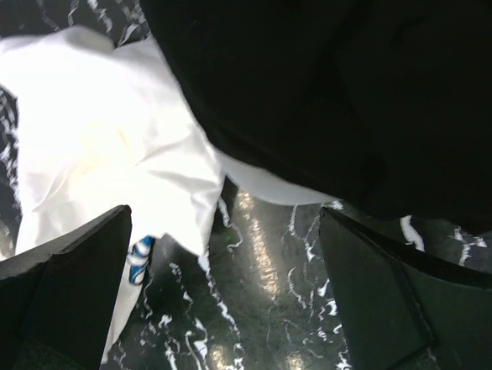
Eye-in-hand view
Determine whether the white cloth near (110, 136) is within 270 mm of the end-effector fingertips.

Yes.

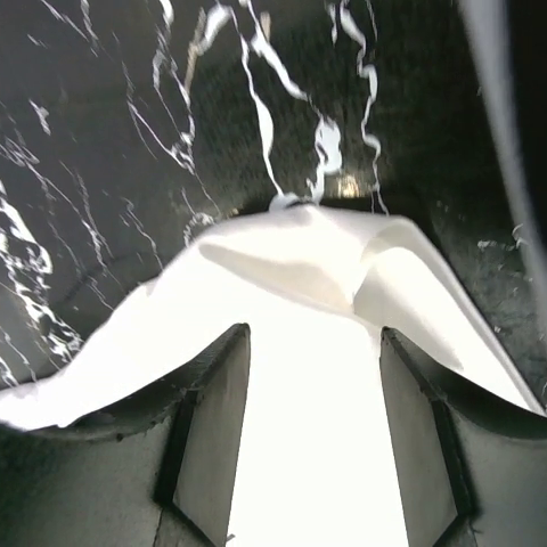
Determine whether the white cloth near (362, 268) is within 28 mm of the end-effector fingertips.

No.

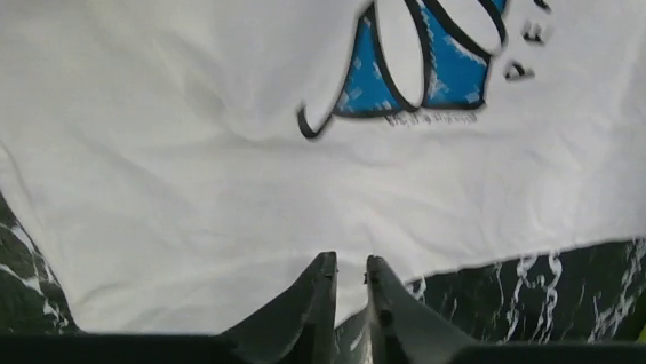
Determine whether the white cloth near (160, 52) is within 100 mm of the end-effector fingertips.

No.

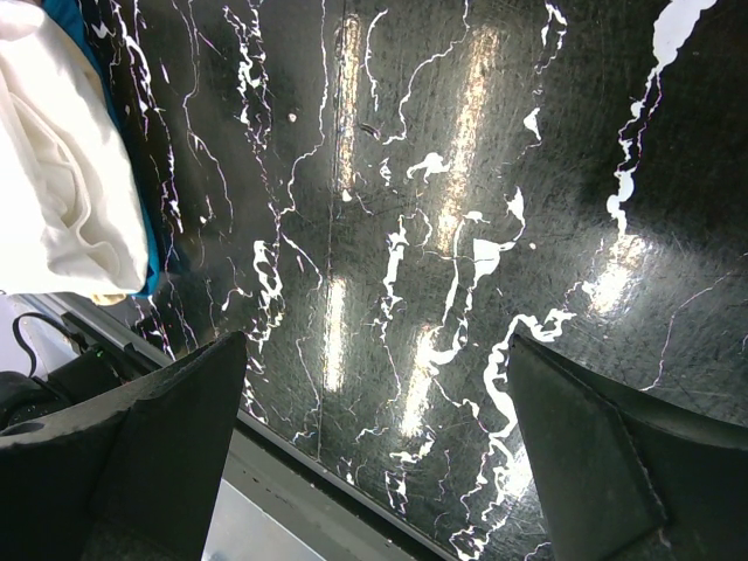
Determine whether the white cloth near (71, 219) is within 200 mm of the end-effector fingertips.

No.

